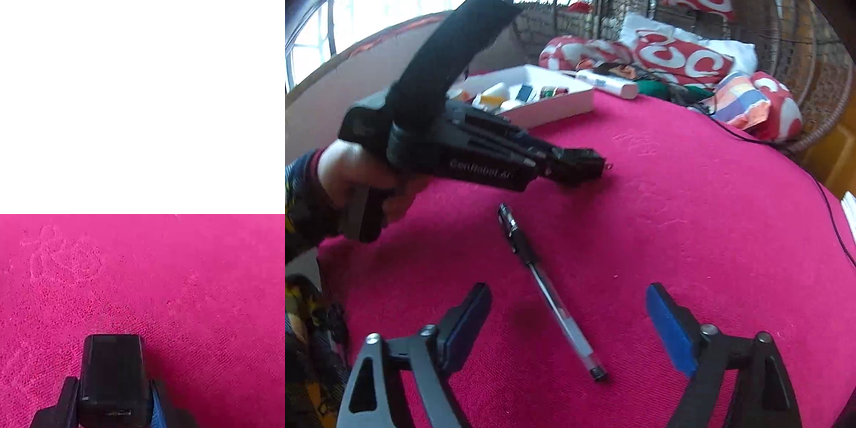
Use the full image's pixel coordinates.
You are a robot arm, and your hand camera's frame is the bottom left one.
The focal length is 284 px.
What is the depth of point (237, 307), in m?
0.185
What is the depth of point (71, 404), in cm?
9.8
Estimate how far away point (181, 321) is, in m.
0.173
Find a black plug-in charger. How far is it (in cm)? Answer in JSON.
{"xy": [114, 382], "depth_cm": 10.9}
